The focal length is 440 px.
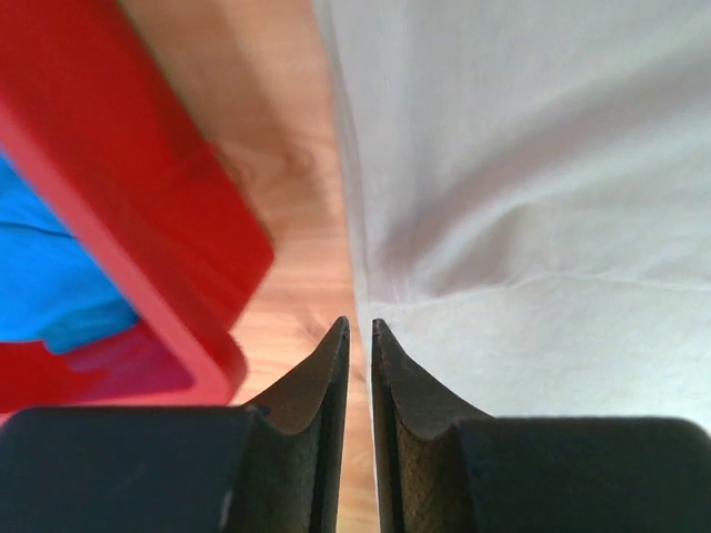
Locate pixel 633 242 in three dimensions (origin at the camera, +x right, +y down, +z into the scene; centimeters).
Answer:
(9.7, -1.0, 15.4)

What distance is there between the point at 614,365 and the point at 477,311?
64mm

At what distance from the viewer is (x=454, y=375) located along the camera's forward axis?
22.0 centimetres

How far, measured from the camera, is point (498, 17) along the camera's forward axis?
0.418 feet

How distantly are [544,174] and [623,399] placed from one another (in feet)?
0.387

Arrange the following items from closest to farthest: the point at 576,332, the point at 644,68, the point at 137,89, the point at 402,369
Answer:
the point at 402,369 < the point at 644,68 < the point at 137,89 < the point at 576,332

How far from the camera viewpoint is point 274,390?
0.282ft

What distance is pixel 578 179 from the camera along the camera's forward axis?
14.7 cm

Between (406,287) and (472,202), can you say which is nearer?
(472,202)

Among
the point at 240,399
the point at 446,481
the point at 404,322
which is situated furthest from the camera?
the point at 240,399

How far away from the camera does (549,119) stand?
0.139 m

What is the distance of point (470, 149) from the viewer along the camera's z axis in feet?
0.499

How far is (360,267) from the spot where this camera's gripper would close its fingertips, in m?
0.053

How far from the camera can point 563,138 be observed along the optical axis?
14.1 cm

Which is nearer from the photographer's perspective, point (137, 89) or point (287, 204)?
point (137, 89)

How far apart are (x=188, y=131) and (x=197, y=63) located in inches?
1.00

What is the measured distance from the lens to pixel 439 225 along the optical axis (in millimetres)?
171

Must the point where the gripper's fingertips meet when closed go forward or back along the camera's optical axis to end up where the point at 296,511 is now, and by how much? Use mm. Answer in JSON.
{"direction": "back", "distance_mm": 97}

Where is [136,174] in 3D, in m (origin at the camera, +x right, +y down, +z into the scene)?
(-0.072, -0.030, 0.137)

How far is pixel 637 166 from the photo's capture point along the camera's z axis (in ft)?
0.459

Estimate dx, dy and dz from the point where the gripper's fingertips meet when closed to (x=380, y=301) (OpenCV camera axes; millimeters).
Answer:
(9, -6, 54)

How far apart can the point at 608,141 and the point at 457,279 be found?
0.247ft

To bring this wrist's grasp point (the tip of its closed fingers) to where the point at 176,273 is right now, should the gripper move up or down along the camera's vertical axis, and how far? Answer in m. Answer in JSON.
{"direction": "up", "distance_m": 0.019}

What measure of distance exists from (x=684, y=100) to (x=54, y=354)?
0.308m

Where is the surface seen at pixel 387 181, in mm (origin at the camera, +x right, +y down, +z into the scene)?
(9, -34, 169)

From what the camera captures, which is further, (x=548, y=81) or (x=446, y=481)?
(x=548, y=81)
